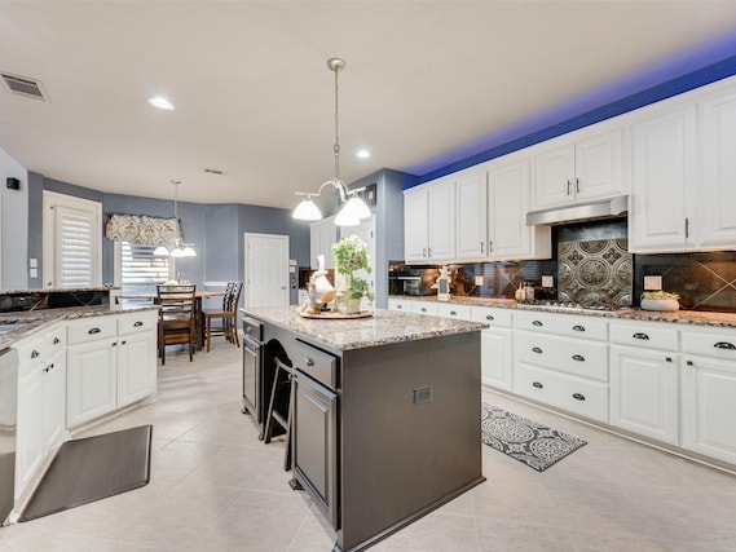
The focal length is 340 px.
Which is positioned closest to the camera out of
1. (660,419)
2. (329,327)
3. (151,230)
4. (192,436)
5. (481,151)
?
(329,327)

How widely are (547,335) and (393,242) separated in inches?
96.6

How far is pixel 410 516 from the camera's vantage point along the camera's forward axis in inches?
64.4

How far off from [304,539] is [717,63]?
3961 mm

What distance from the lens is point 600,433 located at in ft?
8.12

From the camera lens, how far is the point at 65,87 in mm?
2732

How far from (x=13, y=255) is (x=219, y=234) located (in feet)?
9.77

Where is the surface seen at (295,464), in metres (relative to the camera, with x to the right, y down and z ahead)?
(-0.40, 1.06, 1.94)

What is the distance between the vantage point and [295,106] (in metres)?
2.98

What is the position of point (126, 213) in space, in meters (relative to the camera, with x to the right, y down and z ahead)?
(-4.38, -1.13, 6.43)

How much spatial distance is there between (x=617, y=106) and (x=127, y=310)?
4.51 m

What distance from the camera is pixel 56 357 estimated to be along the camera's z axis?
234 centimetres

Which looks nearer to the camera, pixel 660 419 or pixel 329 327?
pixel 329 327

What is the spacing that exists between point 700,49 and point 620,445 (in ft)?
8.99

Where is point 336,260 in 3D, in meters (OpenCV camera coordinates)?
(-0.20, -0.10, 2.22)

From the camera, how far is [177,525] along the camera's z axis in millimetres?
1681

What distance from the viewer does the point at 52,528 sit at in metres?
1.69

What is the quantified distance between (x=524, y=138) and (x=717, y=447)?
3039 millimetres

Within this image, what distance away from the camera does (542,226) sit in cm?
333

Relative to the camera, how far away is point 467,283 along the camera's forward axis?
14.6ft

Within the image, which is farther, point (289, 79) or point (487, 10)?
point (289, 79)

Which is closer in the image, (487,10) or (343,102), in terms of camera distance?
(487,10)

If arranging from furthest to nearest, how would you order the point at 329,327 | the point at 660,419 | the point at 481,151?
the point at 481,151
the point at 660,419
the point at 329,327
